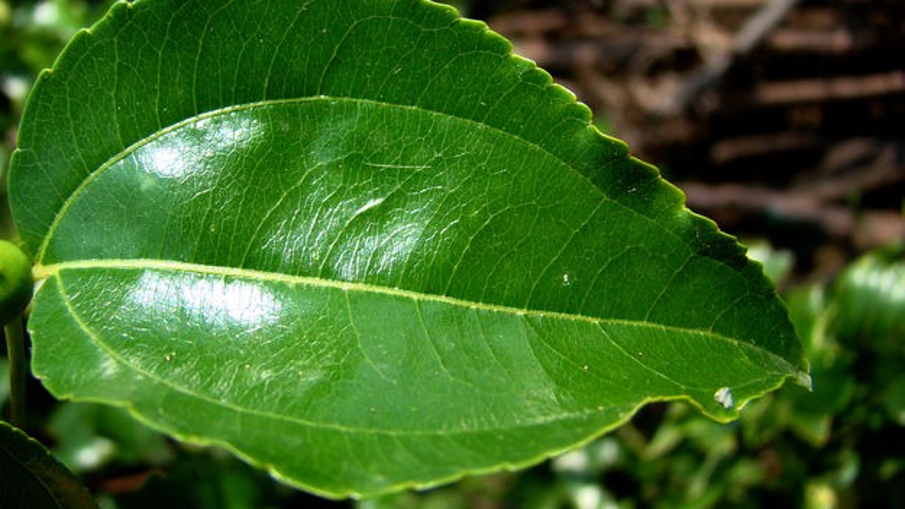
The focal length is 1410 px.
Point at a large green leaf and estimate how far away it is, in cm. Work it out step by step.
Position in the image: (364, 240)
Endpoints: (16, 154), (798, 356)
Span in the image = √((798 - 16)² + (356 - 154)²) = 808 px
Physical span ≈ 5.7 cm
Depth = focal length × physical span / span in the image = 1410 × 5.7 / 808 = 9.9 cm
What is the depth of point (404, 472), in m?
0.089
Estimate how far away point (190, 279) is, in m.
0.101
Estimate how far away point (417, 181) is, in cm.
10.2
